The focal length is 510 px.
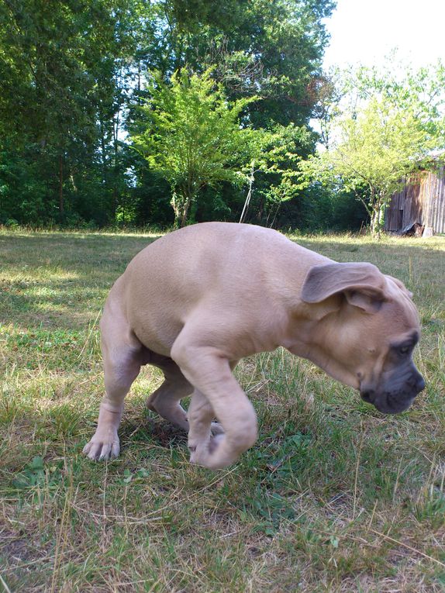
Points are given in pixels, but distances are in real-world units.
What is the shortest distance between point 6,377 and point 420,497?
9.29ft

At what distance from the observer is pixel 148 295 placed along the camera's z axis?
9.19 ft

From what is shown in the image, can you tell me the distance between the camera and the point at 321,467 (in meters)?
2.83

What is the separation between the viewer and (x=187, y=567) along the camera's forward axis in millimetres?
2053

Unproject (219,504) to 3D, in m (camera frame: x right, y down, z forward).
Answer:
(-0.02, 1.02, 2.52)

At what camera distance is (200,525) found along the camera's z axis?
237 centimetres

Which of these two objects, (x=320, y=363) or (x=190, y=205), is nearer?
(x=320, y=363)

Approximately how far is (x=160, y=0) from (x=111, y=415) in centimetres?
2609

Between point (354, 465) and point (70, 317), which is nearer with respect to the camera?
point (354, 465)

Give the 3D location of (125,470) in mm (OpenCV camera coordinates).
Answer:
(-519, 938, 2760)

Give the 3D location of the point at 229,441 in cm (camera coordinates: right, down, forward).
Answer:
(3, 64, 226)

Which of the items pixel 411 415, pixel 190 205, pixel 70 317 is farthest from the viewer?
pixel 190 205

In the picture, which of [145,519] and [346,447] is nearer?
[145,519]

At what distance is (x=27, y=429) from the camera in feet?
10.3

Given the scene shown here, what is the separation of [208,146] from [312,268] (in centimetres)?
1953

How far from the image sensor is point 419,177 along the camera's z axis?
970 inches

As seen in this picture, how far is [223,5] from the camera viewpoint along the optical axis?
1217cm

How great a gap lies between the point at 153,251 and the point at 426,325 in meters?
3.75

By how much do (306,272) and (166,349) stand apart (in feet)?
3.00

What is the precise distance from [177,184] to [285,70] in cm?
1112

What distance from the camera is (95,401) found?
359cm

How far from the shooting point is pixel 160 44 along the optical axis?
94.4ft

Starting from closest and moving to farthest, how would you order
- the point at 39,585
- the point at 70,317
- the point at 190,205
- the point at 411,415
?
the point at 39,585, the point at 411,415, the point at 70,317, the point at 190,205
